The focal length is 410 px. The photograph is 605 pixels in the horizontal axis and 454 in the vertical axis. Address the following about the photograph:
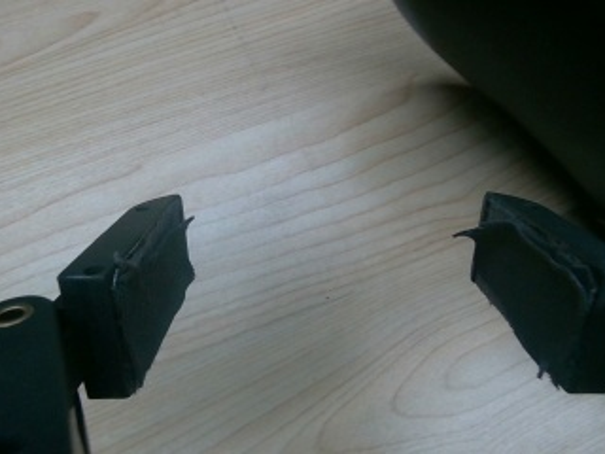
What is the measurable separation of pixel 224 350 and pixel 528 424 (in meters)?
0.115

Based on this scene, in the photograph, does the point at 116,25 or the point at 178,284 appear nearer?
the point at 178,284

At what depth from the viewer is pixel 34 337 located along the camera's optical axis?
0.208 ft

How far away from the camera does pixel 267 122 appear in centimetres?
19.0

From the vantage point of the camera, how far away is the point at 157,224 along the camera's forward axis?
90 mm

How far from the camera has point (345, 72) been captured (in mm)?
201

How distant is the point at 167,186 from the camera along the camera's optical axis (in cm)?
17.7

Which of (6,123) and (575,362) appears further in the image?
(6,123)

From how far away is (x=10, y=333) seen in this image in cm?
6.4

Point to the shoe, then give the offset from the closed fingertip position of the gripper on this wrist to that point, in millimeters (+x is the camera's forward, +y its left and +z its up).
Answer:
(583, 86), offset (13, -76, 45)

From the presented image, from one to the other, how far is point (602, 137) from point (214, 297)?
0.482 ft

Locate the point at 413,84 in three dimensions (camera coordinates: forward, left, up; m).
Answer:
(0.200, -0.054, 0.070)

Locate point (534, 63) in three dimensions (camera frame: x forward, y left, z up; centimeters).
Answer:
(13.1, -7.4, 5.2)

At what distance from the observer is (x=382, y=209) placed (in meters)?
0.177

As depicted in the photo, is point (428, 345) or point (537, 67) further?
point (428, 345)

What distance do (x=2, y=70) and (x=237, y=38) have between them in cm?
11.3

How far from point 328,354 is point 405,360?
0.030 metres

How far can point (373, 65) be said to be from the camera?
0.203m
